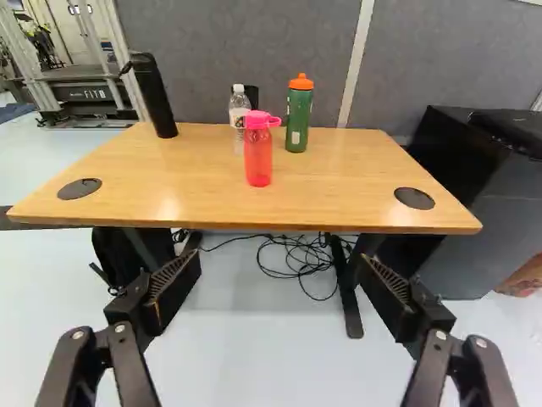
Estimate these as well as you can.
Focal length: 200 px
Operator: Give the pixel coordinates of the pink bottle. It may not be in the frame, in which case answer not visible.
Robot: <258, 157>
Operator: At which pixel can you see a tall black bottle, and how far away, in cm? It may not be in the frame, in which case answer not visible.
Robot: <153, 94>, 64.3 cm
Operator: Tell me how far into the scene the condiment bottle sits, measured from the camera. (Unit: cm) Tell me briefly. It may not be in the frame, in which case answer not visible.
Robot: not visible
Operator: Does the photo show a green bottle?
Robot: Yes.
